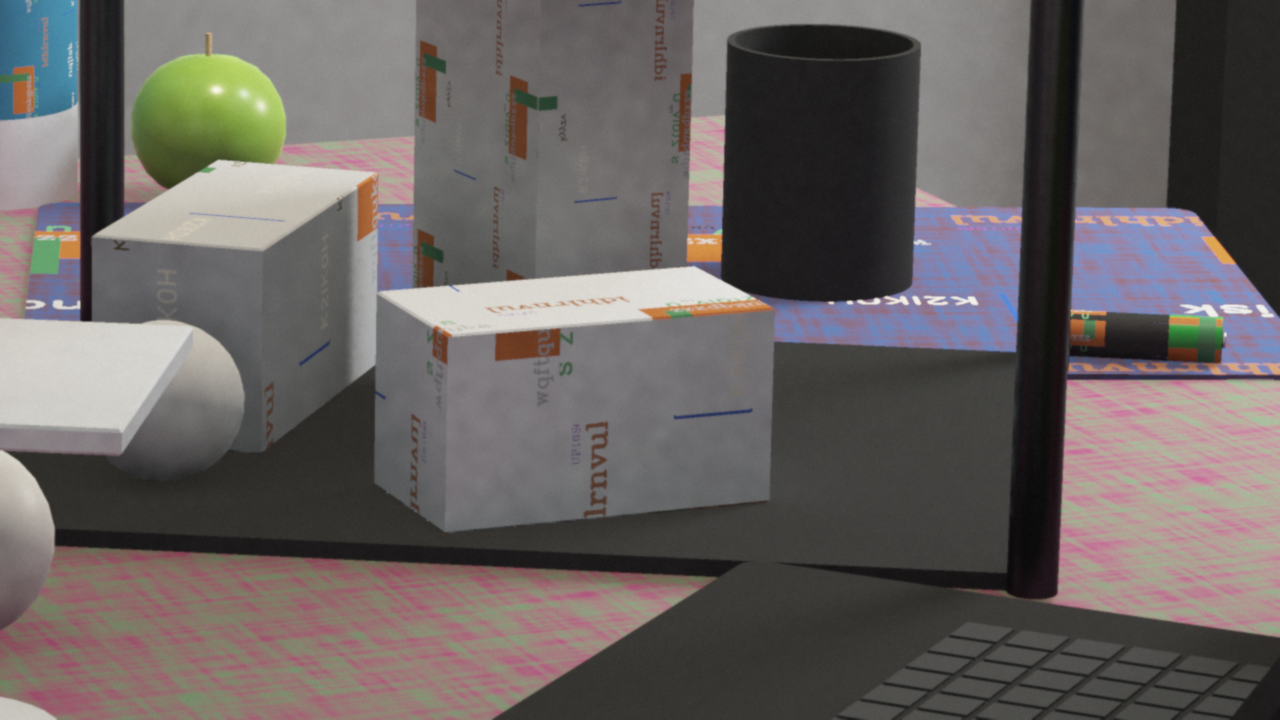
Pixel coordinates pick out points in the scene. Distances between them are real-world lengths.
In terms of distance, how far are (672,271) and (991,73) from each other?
308.6cm

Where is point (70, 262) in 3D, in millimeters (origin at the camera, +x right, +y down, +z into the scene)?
(-237, -41, 2280)

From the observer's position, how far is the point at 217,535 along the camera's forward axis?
1.866 metres

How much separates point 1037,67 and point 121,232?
0.366 m

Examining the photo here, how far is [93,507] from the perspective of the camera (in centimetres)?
189.6

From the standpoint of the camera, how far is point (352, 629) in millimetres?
1793

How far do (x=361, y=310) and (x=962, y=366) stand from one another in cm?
23.6

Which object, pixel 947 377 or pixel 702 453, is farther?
pixel 947 377

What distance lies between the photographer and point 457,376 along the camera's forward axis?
1.861m

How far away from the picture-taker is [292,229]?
198.3cm

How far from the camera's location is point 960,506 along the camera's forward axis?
192.3cm

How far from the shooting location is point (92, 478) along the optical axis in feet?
6.340

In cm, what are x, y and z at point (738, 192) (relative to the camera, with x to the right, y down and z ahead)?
(4.1, -6.9, 225.1)

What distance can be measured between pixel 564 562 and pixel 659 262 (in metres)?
0.187

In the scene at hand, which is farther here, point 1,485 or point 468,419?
point 468,419

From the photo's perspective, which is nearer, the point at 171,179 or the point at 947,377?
the point at 947,377

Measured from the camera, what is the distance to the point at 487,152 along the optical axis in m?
2.008
